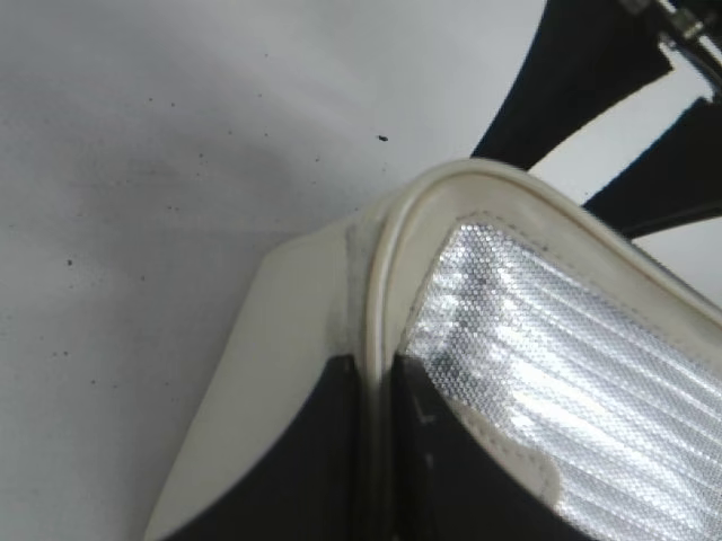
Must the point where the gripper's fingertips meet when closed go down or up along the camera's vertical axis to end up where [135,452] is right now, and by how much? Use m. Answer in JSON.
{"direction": "down", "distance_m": 0.046}

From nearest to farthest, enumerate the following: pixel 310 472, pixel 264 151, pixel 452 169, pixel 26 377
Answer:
pixel 310 472 < pixel 452 169 < pixel 26 377 < pixel 264 151

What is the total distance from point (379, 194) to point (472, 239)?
13.2cm

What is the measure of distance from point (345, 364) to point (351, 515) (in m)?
0.028

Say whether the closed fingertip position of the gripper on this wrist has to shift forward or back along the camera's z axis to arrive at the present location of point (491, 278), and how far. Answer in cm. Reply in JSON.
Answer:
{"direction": "forward", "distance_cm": 2.3}

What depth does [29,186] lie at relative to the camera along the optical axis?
0.726ft

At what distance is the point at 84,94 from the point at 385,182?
13.6 cm

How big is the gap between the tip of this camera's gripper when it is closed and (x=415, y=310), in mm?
27

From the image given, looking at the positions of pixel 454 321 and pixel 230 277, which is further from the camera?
pixel 230 277

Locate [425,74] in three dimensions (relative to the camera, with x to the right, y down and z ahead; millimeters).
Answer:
(33, -90, 283)

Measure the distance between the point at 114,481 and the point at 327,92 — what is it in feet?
0.629

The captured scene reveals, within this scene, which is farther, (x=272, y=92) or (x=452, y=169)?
(x=272, y=92)

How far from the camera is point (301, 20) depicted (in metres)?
0.263

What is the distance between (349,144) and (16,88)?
13.9cm

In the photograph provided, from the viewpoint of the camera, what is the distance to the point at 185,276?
23.8cm

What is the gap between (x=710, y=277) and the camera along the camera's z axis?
0.340 m

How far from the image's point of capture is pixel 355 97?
27.0 cm

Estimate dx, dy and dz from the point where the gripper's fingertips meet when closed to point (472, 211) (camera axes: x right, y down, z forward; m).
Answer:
(0.025, -0.046, 0.021)

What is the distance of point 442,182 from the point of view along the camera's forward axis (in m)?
0.136

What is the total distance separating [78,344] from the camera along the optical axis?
0.223 metres

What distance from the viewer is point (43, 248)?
0.727ft

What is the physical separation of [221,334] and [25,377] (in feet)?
0.245

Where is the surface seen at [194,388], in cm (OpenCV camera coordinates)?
(-7.1, 5.8, 23.7)

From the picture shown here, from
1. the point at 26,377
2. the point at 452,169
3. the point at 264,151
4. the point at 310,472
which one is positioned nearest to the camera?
the point at 310,472

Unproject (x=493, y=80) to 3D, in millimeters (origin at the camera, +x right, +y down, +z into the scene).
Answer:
(70, -92, 297)

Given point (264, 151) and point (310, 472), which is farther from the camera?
point (264, 151)

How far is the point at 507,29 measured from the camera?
302 mm
